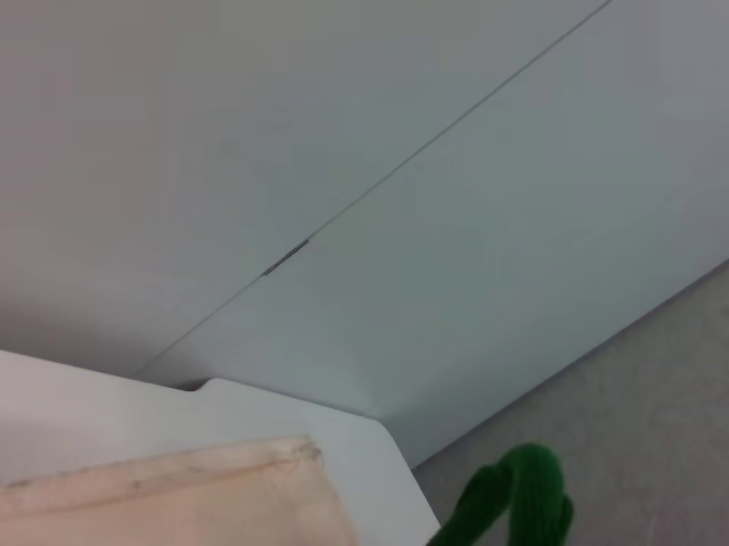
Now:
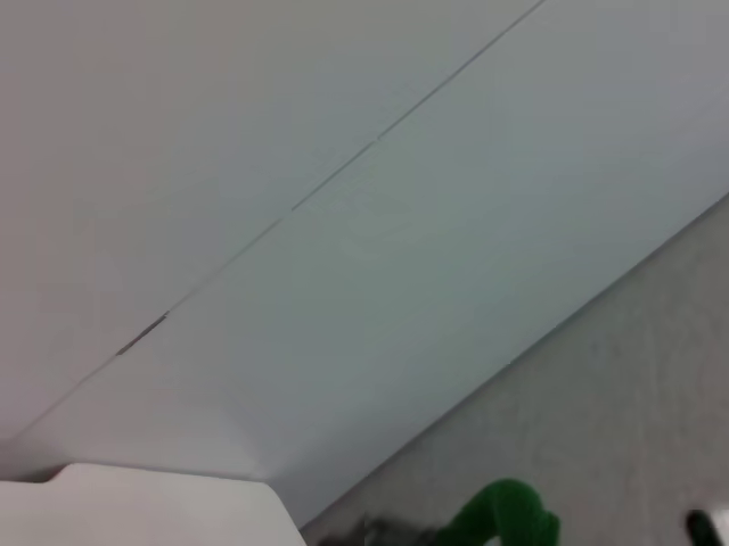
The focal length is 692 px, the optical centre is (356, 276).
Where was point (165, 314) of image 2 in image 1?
[308, 238]
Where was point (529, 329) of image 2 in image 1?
[654, 287]
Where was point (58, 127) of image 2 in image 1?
[234, 42]
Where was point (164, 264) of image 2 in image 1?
[312, 187]
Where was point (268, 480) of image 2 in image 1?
[381, 419]
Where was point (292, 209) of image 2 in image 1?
[433, 139]
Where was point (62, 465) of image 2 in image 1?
[206, 379]
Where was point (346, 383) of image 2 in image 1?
[465, 328]
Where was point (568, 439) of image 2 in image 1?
[690, 404]
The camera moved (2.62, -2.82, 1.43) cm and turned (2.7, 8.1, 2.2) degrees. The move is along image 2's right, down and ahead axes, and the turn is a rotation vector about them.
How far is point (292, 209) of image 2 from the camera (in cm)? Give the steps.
Match in image 1: (433, 139)
Lens distortion: small
Corrected for the turn = (433, 139) rotated by (-2.7, -8.1, -2.2) degrees = (330, 172)
Parallax in x = 330 − 292 = 38 px
Pixels from centre = 330 − 356 = -26 px
Depth = (focal length × move right − pixels from centre × move ahead) ÷ parallax = (692 × 2.62 − (-26) × 1.43) ÷ 38 = (1813.04 − (-37.18)) ÷ 38 = 1850.22 ÷ 38 = 48.7 cm
